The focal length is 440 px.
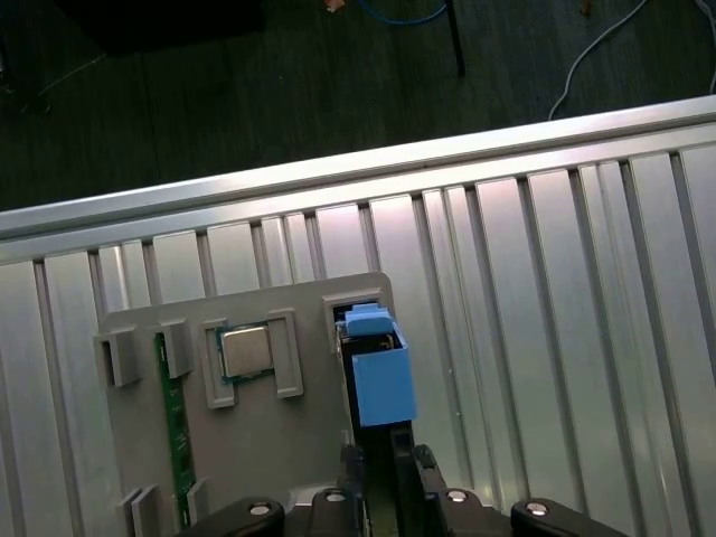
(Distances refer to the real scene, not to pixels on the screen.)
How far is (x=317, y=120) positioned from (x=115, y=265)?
888 mm

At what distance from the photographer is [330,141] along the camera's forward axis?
110.9cm

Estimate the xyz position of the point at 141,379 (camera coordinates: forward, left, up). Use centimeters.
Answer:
(30.4, 15.0, -7.4)

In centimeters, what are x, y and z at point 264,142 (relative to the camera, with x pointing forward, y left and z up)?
(110.4, 23.4, 32.7)

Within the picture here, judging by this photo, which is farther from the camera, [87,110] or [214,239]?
[87,110]

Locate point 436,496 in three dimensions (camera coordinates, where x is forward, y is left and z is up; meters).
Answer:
(0.115, -0.021, -0.058)

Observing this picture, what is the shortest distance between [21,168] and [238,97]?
1.866ft

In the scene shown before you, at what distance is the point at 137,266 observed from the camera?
314 mm

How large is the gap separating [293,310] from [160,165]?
0.95 meters

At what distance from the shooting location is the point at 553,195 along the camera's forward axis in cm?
32.6

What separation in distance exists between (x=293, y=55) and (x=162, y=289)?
3.245ft

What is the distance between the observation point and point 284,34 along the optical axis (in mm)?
1125

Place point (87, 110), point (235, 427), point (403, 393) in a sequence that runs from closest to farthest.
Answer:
point (403, 393), point (235, 427), point (87, 110)

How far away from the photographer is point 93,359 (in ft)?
1.01

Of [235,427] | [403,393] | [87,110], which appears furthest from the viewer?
[87,110]

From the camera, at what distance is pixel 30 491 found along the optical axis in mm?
306

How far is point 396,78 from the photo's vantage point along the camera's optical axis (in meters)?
1.13

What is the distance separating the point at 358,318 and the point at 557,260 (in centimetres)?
22.2

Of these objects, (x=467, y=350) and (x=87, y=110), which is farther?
(x=87, y=110)

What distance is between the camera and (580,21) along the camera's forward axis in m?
1.16

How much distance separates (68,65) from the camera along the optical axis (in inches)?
43.28

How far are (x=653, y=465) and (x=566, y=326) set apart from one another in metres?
0.12

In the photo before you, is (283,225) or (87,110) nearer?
(283,225)
